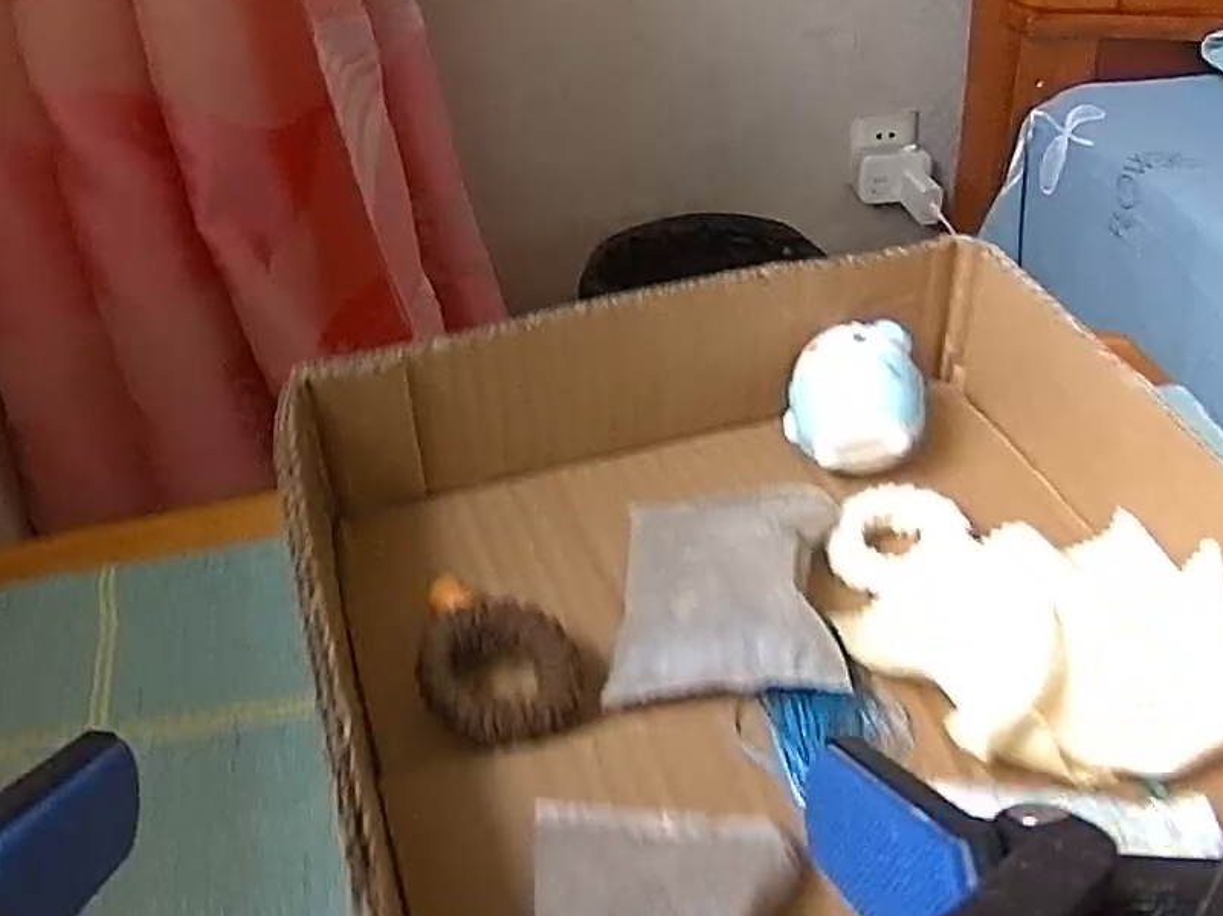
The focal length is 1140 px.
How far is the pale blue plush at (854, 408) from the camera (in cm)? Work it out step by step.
Physical size: about 5.3 cm
Endpoints: (854, 321), (854, 477)
Size in pixels = 477 - 321 = 156 px
Depth = focal length * physical size / size in pixels = 1140 * 5.3 / 156 = 38.7 cm
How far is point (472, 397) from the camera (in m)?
0.377
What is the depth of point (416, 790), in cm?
29.8
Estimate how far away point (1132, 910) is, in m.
0.083
